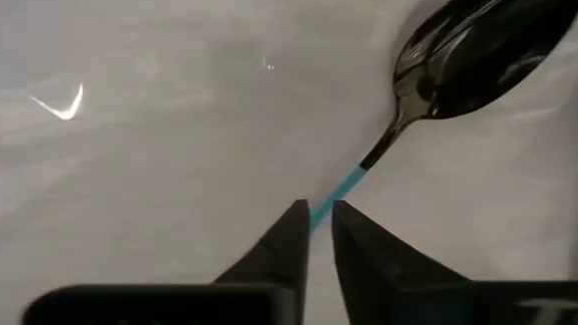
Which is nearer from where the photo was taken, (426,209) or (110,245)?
(426,209)

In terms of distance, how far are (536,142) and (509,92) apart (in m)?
0.028

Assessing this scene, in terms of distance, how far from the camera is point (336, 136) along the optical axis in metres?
0.150

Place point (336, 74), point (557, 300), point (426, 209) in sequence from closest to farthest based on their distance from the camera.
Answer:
point (557, 300) → point (336, 74) → point (426, 209)

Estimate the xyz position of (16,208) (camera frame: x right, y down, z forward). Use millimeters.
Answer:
(-168, 29, 203)

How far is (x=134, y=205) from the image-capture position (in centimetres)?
18.9

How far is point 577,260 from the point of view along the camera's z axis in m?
0.166

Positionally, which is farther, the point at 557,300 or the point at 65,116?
the point at 65,116

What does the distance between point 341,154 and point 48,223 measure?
0.188 m

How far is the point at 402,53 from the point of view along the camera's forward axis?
12.5 cm

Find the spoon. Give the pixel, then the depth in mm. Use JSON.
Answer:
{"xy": [482, 55], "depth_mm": 116}

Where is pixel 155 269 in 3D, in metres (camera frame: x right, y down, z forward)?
(-0.087, 0.070, 0.214)

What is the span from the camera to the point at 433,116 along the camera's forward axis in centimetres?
13.1

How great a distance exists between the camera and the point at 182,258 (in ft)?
0.676

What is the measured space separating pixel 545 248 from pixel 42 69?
266 mm

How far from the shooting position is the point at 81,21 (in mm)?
140

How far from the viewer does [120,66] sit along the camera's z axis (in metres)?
0.147

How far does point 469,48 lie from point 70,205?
223 mm
